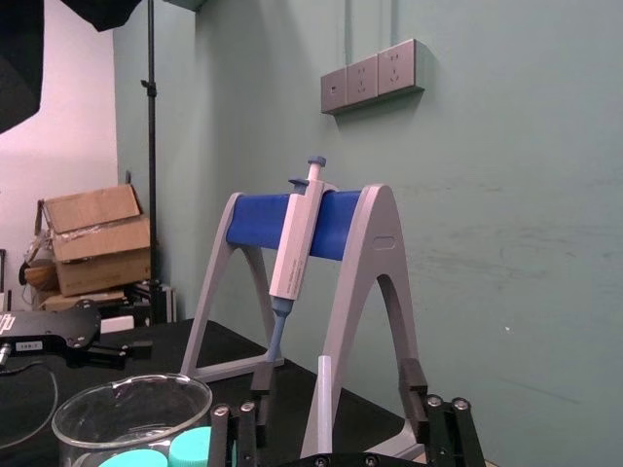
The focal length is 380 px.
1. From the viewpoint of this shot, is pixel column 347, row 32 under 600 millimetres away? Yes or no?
no
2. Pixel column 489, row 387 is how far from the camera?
667 millimetres
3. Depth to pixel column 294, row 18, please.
1034 millimetres
